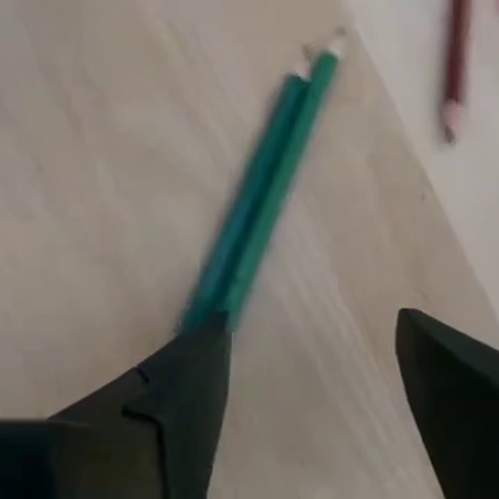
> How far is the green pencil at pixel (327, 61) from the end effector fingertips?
Approximately 9.8 centimetres
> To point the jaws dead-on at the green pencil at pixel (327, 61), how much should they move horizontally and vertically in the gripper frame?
0.9 centimetres to the right, 6.3 centimetres up
